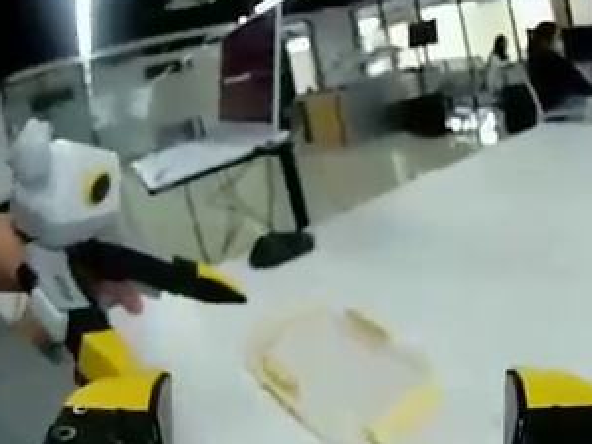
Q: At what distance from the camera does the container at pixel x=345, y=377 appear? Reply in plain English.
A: The container at pixel x=345, y=377 sits 347 mm from the camera.
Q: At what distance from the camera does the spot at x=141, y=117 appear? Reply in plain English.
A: The spot at x=141, y=117 sits 4730 mm from the camera.
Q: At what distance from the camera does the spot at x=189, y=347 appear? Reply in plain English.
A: The spot at x=189, y=347 sits 442 mm from the camera.
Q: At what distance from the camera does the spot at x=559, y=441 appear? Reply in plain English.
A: The spot at x=559, y=441 sits 68 mm from the camera.
